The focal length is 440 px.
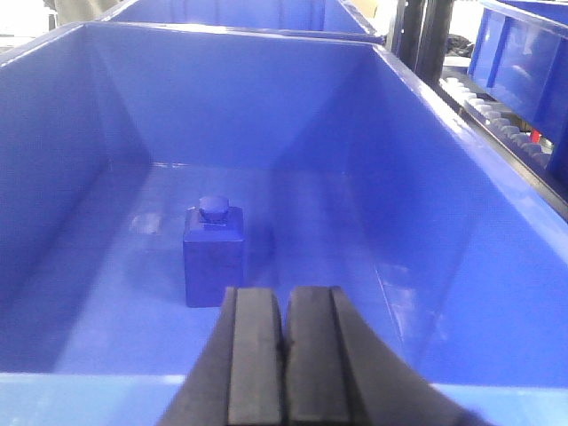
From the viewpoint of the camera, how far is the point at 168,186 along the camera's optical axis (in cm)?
52.2

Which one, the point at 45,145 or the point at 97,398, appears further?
the point at 45,145

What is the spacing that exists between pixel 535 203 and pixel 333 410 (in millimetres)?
188

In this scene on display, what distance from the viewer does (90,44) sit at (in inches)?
19.33

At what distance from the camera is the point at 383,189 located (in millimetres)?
417

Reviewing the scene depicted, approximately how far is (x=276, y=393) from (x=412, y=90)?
33.0 cm

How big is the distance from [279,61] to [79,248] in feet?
0.960

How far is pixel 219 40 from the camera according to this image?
0.495m

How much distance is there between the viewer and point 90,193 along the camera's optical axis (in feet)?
1.627

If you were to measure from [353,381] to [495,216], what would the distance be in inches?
7.22

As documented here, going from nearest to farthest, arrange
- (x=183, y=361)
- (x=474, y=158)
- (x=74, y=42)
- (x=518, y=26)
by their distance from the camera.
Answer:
(x=474, y=158) < (x=183, y=361) < (x=74, y=42) < (x=518, y=26)

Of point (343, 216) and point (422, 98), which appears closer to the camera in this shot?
point (422, 98)

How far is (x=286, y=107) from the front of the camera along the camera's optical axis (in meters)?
0.535

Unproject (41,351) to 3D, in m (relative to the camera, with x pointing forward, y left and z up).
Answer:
(0.317, 0.174, -0.111)

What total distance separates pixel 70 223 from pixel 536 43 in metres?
0.752

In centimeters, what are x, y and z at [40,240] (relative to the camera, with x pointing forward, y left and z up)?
(39.6, 21.8, -4.0)

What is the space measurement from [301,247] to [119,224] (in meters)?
0.189

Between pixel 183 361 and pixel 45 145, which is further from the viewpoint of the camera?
pixel 45 145

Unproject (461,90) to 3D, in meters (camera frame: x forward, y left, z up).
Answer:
(0.925, -0.373, 0.222)

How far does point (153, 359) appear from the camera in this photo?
316mm

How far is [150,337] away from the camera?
13.05 inches

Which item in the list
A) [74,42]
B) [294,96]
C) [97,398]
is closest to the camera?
[97,398]

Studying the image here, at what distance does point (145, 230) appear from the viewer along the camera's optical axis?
1.472ft
